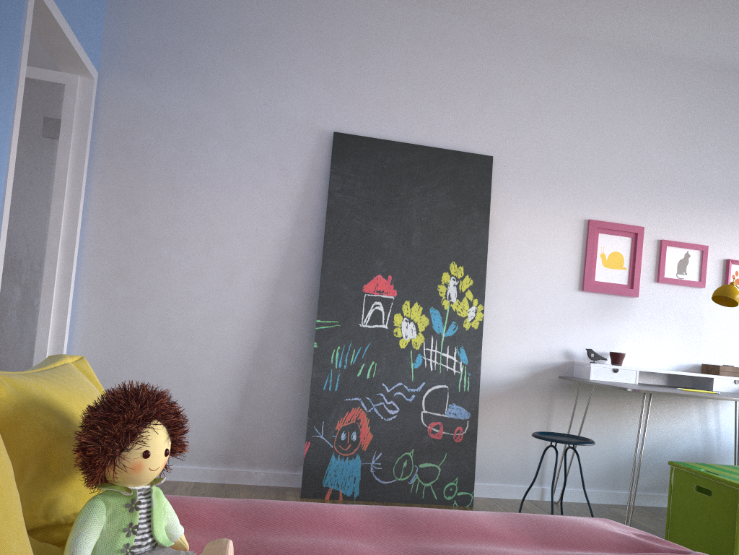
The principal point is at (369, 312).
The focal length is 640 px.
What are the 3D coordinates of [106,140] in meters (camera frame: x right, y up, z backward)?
(-1.41, 0.92, -3.43)

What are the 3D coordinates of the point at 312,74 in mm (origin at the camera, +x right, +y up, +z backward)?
(-322, 1352, -3636)

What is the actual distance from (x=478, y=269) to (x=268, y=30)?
180 cm

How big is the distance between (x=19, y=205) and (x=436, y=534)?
283cm

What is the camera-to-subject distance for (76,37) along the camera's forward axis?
2967mm

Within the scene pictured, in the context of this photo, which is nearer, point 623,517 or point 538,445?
point 623,517

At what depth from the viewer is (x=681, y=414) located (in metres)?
4.03

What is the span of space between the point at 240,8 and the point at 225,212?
3.77 ft

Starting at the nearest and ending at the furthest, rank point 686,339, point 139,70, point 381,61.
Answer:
point 139,70 → point 381,61 → point 686,339

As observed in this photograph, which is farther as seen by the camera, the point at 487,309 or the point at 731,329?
the point at 731,329

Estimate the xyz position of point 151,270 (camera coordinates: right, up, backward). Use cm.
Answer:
(-118, 23, -346)

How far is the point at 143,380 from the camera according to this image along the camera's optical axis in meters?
3.44

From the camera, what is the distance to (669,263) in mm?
4018

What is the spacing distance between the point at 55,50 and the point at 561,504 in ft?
11.4

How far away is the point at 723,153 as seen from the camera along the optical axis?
4.11 meters

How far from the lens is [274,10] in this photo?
11.8 ft

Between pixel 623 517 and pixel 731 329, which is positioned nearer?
pixel 623 517

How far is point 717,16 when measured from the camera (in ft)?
10.4

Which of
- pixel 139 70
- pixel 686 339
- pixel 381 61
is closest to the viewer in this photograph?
pixel 139 70

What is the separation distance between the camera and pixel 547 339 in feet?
12.7

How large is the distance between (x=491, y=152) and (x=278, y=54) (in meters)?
1.35

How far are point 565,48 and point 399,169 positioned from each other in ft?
4.35

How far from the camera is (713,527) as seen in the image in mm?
2812
